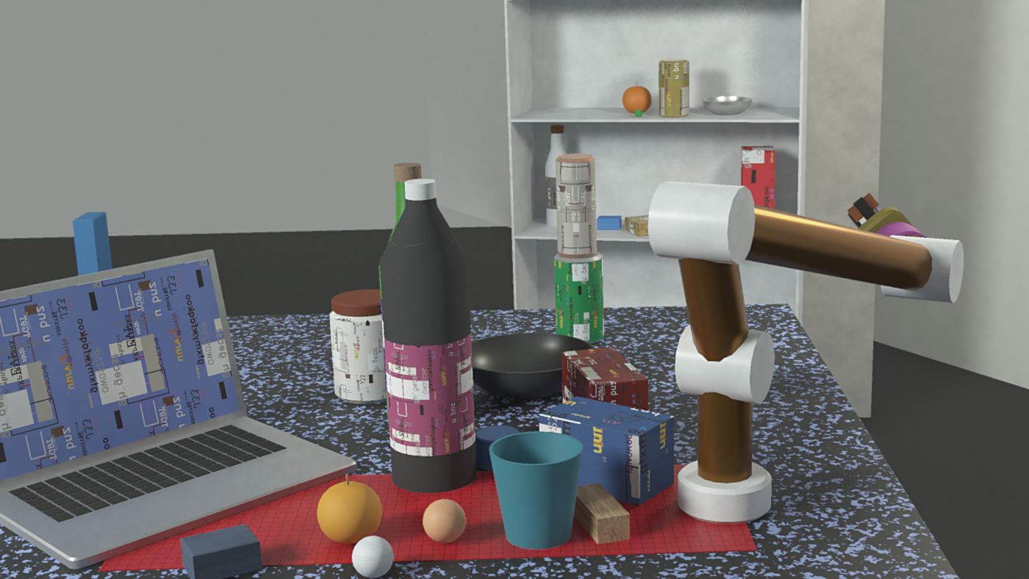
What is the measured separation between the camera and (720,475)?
1298 millimetres

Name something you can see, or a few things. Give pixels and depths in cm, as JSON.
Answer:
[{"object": "cup", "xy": [536, 486], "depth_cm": 122.7}, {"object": "can", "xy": [579, 297], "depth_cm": 185.5}]

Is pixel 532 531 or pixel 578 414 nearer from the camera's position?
pixel 532 531

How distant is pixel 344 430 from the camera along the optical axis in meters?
1.580

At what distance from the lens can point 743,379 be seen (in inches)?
49.37

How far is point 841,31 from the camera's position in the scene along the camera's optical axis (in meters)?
3.189

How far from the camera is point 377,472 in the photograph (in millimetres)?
1452

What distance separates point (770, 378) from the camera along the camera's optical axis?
4.274 ft

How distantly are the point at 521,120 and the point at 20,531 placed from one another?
74.52 inches

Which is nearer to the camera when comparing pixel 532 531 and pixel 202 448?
pixel 532 531

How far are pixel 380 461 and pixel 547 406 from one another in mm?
246

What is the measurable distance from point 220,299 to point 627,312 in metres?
0.675

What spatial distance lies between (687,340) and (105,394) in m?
0.640

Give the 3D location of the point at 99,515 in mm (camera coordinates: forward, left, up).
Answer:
(1333, 402, -219)

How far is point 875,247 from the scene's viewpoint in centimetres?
137.9

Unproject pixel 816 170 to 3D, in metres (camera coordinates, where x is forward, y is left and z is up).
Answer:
(3.271, -0.718, 0.282)

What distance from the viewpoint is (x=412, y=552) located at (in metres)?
1.254

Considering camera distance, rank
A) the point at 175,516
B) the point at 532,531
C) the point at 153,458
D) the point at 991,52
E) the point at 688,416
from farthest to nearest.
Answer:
the point at 991,52 > the point at 688,416 > the point at 153,458 > the point at 175,516 > the point at 532,531
